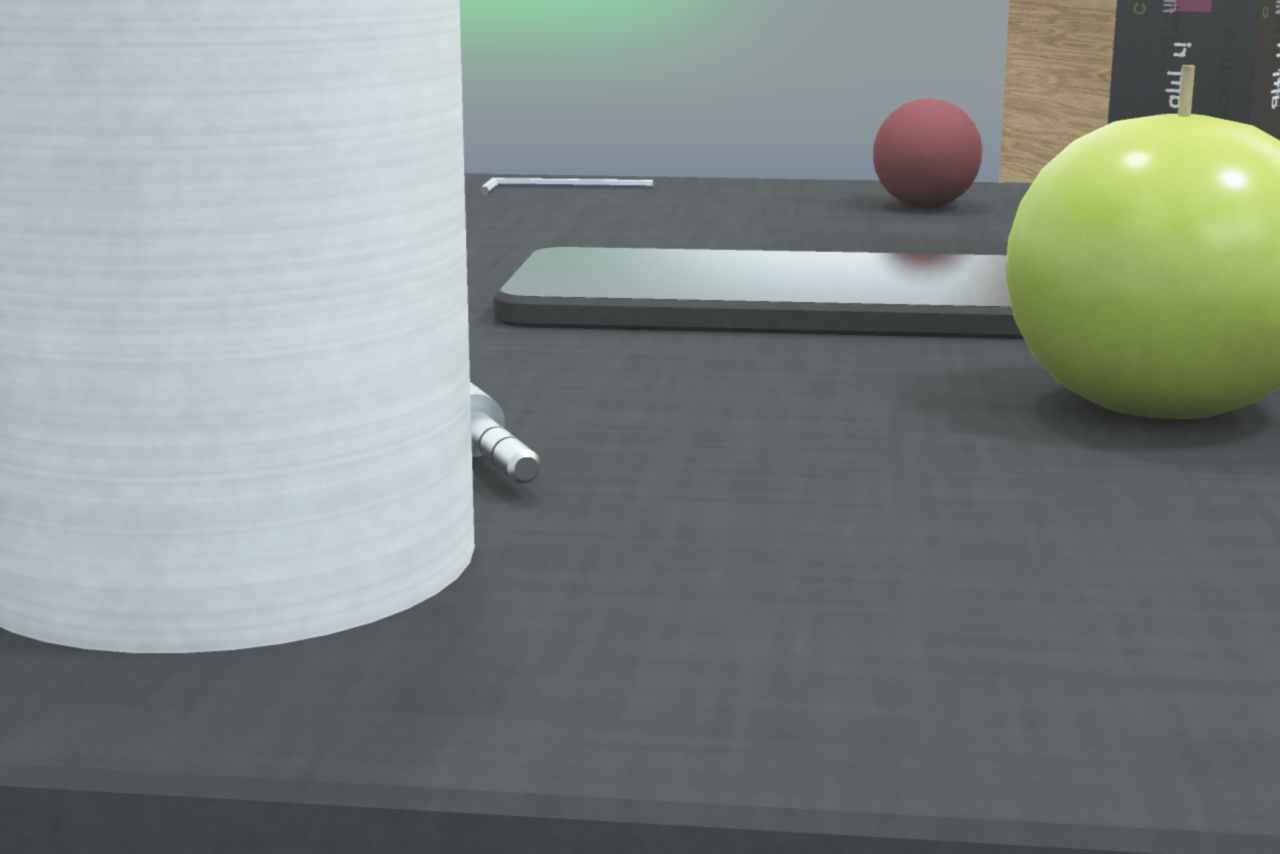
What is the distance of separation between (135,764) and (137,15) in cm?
9.5

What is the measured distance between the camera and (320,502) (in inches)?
9.72

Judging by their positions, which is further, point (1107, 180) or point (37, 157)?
point (1107, 180)

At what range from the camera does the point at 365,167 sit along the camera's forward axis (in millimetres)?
240

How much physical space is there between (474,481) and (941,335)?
0.160 m

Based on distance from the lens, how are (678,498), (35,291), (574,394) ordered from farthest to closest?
1. (574,394)
2. (678,498)
3. (35,291)

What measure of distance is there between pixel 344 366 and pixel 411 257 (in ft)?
0.063

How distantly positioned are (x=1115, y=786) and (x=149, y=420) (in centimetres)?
13.5

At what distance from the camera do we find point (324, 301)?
0.240 meters

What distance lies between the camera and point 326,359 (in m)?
0.242

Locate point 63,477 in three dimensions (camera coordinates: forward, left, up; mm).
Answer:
(241, 80, -7)

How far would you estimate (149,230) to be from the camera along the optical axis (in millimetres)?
229

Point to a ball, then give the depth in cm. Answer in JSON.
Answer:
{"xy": [927, 153], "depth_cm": 61.7}

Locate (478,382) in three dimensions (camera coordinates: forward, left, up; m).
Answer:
(0.393, 0.037, 0.010)

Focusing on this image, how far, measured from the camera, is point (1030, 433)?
35.4cm

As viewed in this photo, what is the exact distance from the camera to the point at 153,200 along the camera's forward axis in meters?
0.228

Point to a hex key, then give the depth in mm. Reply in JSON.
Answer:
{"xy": [565, 183], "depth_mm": 688}

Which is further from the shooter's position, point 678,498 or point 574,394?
point 574,394

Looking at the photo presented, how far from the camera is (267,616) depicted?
24.8cm
